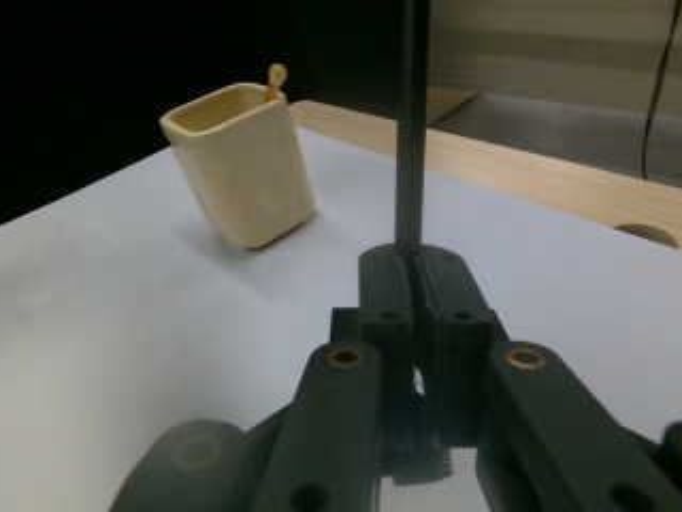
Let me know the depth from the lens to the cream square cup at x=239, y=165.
13.5 in
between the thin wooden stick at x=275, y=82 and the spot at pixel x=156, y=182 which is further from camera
the spot at pixel x=156, y=182
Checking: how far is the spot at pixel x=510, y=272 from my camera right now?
12.0 in
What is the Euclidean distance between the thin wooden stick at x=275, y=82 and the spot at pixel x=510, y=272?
8.4 in
